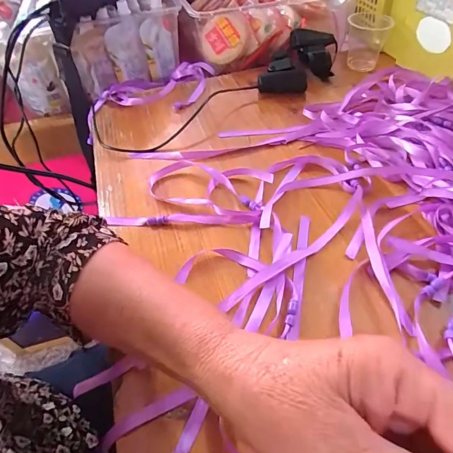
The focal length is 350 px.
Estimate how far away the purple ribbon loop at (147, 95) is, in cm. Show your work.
Edge pixels: (87, 120), (214, 71)
True size ≈ 21.1 cm
Apparent size = sqrt((214 - 87)^2 + (120 - 71)^2) = 136 px
Depth = focal length * true size / apparent size = 350 * 21.1 / 136 = 54.3 cm
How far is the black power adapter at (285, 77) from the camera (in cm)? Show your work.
Edge pixels: (258, 76), (307, 76)
True size ≈ 7.2 cm
Apparent size = 307 - 258 = 49 px
Depth = focal length * true size / apparent size = 350 * 7.2 / 49 = 51.4 cm
